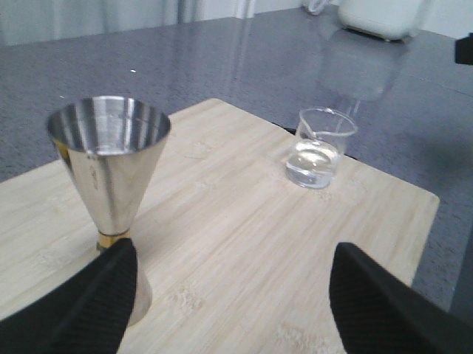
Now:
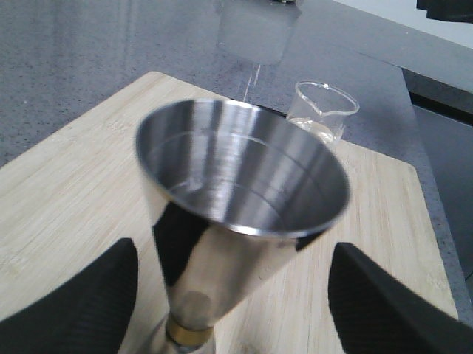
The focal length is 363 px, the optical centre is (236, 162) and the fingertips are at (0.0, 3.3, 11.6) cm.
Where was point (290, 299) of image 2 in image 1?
[236, 269]
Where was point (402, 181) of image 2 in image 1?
[414, 208]
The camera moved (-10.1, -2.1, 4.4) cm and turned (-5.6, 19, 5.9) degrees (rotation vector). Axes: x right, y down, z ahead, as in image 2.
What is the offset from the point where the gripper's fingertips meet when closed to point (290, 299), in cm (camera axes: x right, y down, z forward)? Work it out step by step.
Match in image 1: (236, 269)
Lens distortion: small
Without the rotation = (236, 269) rotated by (5.6, -19, -5.9) degrees = (123, 241)
Parallax in x = 123 - 290 = -167 px
Pixels from centre = 123 - 236 = -113 px
Depth = (focal length * move right - pixels from centre * move ahead) / parallax = (363 * (-10.1) - (-113) * 4.4) / (-167) = (-3666.3 - (-497.2)) / (-167) = -3169.1 / (-167) = 19.0 cm
Right of the camera = (x - centre x) * depth / focal length = (290 - 236) * 19.0 / 363 = 2.8 cm
Down from the camera = (y - centre y) * depth / focal length = (299 - 162) * 19.0 / 363 = 7.2 cm
From the fingertips = (right, down, depth) - fingertips = (2.8, 7.2, 19.0) - (0.0, 3.3, 11.6) = (2.8, 3.9, 7.4) cm
Would the fingertips close on that exact spot? no
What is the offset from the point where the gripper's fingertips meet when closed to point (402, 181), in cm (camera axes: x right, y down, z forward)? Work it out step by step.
Match in image 1: (414, 208)
Lens distortion: small
Without the rotation = (414, 208) rotated by (5.6, -19, -5.9) degrees = (282, 159)
Parallax in x = 282 - 402 = -120 px
Pixels from centre = 282 - 236 = 46 px
Depth = (focal length * move right - pixels from centre * move ahead) / parallax = (363 * (-10.1) - 46 * 4.4) / (-120) = (-3666.3 - 202.4) / (-120) = -3868.7 / (-120) = 32.2 cm
Right of the camera: about 14.5 cm
Down from the camera: about 1.7 cm
From the fingertips = (right, down, depth) - fingertips = (14.5, 1.7, 32.2) - (0.0, 3.3, 11.6) = (14.5, -1.6, 20.6) cm
Would the fingertips close on that exact spot? no
